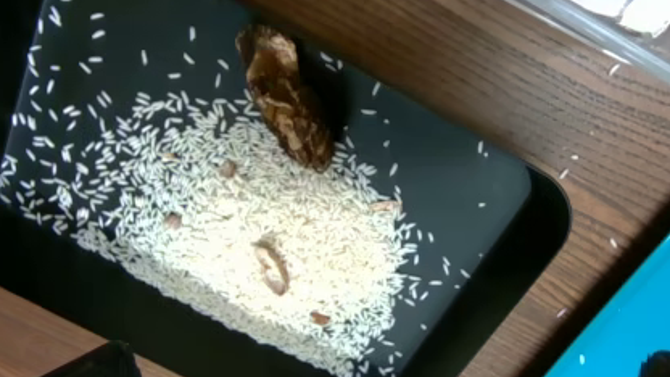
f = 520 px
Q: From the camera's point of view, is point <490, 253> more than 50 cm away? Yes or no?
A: no
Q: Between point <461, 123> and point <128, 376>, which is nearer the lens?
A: point <128, 376>
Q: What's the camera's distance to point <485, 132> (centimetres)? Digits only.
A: 24.5
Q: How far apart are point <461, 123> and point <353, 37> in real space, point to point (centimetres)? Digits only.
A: 6.4
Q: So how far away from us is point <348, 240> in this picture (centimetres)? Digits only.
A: 27.7
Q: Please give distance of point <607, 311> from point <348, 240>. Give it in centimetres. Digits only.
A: 13.9
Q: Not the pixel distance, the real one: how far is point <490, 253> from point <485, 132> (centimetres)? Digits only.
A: 6.4
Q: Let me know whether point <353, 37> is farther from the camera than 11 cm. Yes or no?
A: yes
